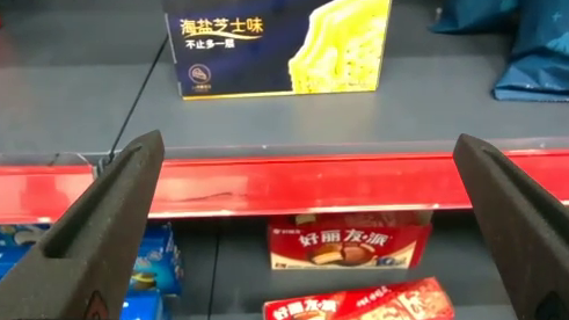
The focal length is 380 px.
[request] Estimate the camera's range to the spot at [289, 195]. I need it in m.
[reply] Looks like 0.294 m.
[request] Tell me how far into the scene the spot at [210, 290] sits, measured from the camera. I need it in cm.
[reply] Roughly 68.9 cm from the viewpoint.
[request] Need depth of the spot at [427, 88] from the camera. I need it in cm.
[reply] Its depth is about 34.8 cm.
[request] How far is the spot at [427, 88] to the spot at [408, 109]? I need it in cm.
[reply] Just about 4.3 cm.
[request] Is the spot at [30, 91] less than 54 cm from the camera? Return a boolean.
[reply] True
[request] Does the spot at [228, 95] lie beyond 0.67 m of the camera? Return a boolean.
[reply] False
